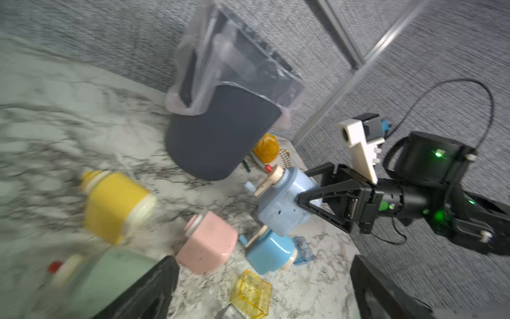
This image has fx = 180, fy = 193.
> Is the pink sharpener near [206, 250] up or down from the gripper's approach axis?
down
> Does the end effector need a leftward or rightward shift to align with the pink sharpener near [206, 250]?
left
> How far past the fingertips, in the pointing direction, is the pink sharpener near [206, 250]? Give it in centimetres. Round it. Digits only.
10
